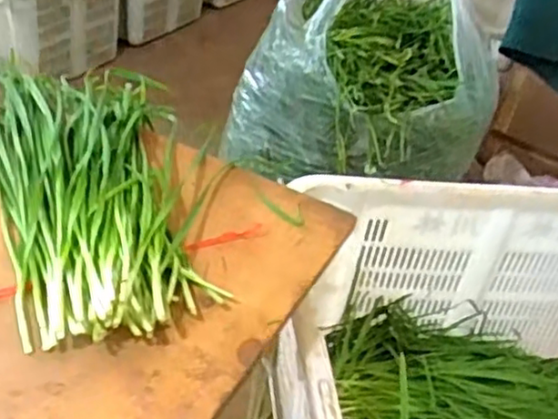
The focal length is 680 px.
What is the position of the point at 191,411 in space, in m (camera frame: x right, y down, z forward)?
(-0.070, 0.161, 0.531)

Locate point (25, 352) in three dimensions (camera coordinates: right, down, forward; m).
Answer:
(-0.213, 0.119, 0.557)

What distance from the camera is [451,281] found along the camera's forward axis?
1066 mm

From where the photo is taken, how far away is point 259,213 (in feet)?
2.43

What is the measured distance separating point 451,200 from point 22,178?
0.58 metres

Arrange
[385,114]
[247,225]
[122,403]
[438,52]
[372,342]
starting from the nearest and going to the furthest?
[122,403] → [247,225] → [372,342] → [385,114] → [438,52]

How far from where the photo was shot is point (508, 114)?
192.2cm

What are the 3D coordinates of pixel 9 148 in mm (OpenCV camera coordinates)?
(-295, -66, 740)

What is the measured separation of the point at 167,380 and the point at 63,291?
0.12 meters

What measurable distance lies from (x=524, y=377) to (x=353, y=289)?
32.8cm

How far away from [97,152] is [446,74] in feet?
3.03

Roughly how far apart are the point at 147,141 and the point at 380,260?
15.77 inches

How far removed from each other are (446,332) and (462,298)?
0.220 ft

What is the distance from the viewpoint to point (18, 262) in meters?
0.63

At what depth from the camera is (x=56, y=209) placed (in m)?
0.66

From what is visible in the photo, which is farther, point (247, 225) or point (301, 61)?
point (301, 61)

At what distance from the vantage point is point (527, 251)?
3.465 ft

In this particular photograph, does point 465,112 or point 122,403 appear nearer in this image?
point 122,403

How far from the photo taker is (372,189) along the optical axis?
0.95m

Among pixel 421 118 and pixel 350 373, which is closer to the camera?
pixel 350 373

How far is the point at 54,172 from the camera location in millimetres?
694

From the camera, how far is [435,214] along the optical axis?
3.222 feet

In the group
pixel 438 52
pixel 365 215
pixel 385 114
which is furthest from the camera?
pixel 438 52
